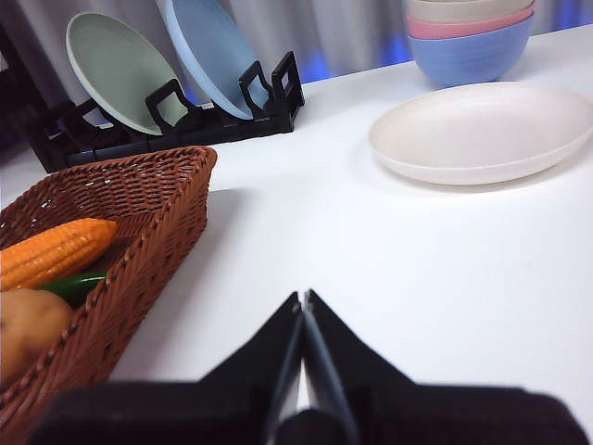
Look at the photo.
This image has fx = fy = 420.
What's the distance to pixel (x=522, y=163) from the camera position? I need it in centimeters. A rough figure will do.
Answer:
32 centimeters
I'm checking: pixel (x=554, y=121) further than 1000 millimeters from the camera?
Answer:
no
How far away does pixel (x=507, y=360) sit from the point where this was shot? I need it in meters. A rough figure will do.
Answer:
0.22 meters
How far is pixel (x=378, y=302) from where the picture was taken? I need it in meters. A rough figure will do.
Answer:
0.27 meters
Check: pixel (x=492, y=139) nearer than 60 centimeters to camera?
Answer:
yes
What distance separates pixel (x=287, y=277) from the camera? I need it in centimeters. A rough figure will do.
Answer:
32 centimeters
